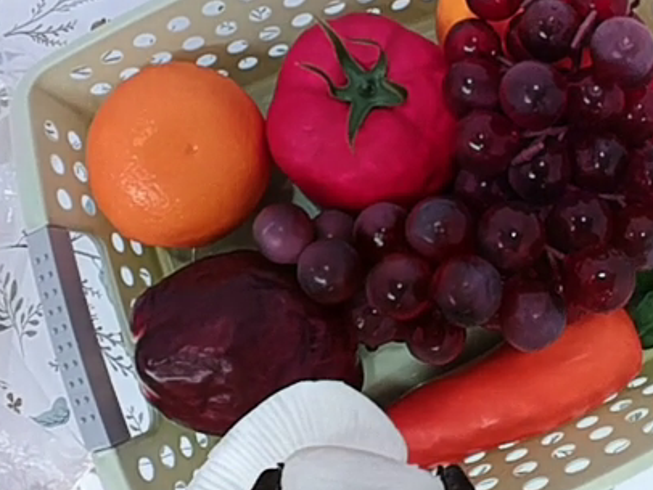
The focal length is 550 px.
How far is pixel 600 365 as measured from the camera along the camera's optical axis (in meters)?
0.177

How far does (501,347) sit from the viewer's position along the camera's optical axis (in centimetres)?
19.5

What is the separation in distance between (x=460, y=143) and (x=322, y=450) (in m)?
0.109

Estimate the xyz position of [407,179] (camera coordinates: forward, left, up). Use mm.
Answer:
(178, -27, 22)

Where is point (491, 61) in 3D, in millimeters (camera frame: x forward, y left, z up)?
(169, -55, 61)

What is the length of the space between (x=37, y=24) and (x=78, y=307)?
0.692 feet

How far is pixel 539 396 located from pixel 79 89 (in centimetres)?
21.1

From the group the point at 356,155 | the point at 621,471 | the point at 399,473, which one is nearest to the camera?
the point at 399,473

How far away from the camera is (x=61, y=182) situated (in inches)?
7.52

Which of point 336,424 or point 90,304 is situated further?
point 90,304

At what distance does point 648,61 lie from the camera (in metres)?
0.131

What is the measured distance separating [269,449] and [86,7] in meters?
0.285

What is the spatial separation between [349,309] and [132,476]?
0.093 meters

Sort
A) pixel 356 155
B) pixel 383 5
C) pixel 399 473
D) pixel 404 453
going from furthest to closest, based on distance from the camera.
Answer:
pixel 383 5 → pixel 356 155 → pixel 404 453 → pixel 399 473

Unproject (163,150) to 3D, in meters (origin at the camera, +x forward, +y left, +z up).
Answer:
(0.184, 0.057, 0.033)

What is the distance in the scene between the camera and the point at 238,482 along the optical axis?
10.7 cm

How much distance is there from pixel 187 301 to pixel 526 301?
4.17 inches

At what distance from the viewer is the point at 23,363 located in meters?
0.262

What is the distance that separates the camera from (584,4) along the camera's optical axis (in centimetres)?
14.4

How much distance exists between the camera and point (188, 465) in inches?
7.83

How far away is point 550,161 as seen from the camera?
15.3 centimetres

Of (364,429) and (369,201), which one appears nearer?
(364,429)

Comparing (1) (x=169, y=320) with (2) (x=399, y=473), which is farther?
(1) (x=169, y=320)
